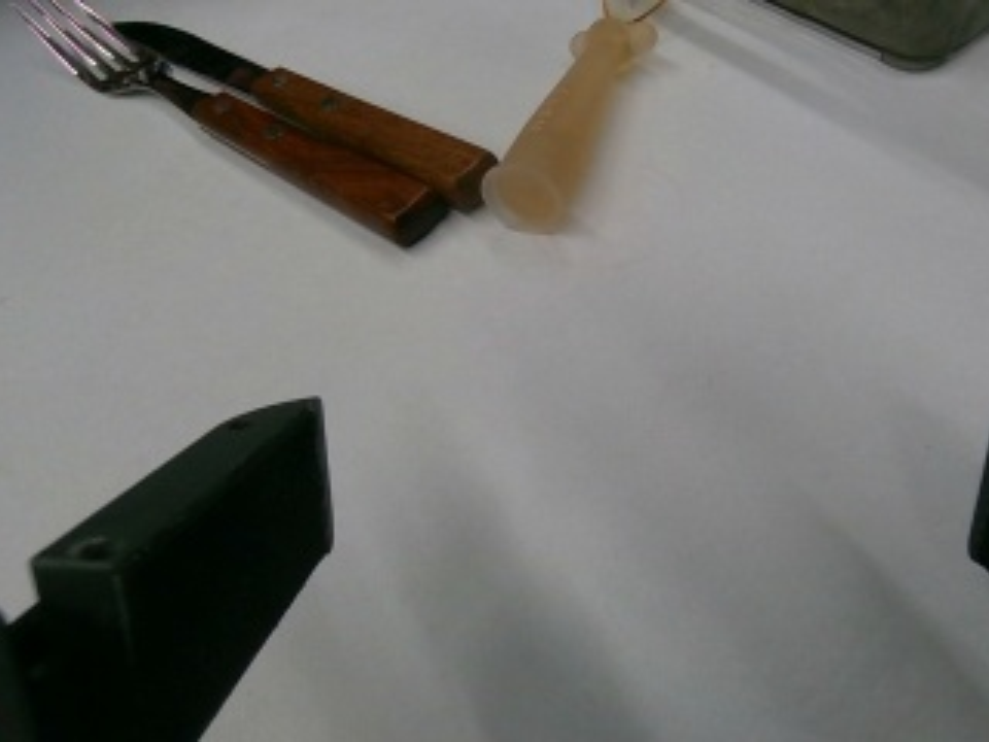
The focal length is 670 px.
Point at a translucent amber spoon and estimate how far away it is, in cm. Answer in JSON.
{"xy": [530, 187], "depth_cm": 15.8}
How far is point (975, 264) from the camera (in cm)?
14.4
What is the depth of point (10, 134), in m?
0.228
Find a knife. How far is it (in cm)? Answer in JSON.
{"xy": [434, 156], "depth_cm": 16.9}
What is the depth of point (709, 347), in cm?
14.0
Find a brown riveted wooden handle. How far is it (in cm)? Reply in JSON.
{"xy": [378, 196], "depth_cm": 16.6}
